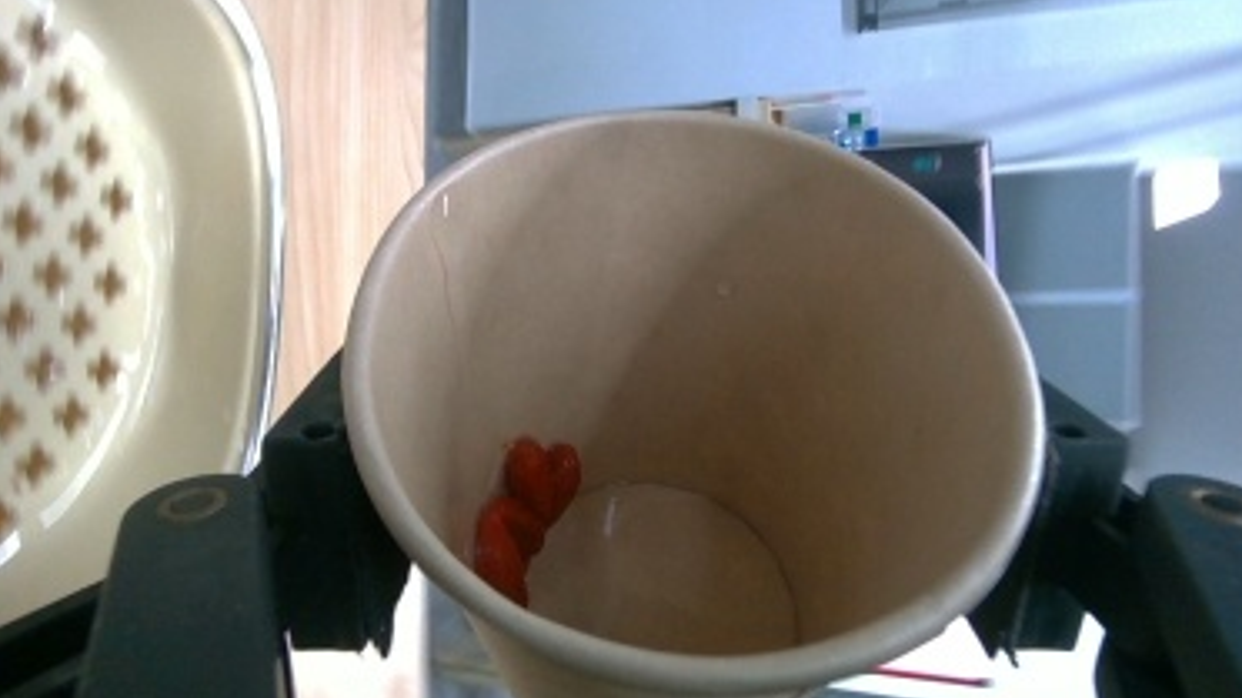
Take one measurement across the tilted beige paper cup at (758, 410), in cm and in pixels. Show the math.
Actual span ~ 6.6 cm
Edge pixels: (345, 410), (1043, 410)
Apparent span = 1043 - 345 = 698 px
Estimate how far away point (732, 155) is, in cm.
9.7
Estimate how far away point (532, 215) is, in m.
0.097
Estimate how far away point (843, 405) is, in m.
0.104
